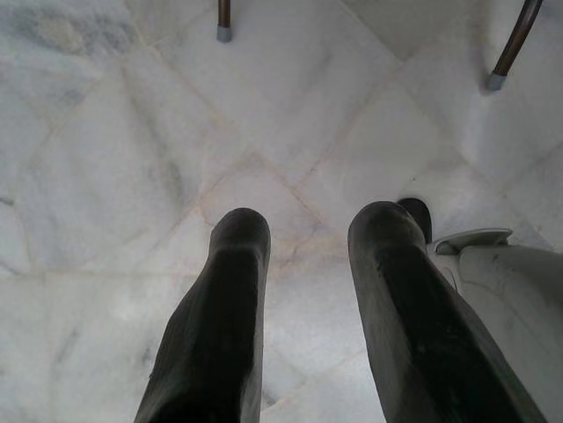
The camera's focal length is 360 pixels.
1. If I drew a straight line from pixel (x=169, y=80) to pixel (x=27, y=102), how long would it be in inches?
10.7 inches.
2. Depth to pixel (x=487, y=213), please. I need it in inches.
21.8 inches.
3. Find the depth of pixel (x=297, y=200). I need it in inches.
23.1 inches.
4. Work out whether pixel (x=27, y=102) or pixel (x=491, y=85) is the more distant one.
Pixel (x=27, y=102).
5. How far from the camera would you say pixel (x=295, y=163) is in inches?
23.0 inches.
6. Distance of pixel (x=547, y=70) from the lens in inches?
21.0 inches.
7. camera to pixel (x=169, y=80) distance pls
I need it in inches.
23.7 inches.
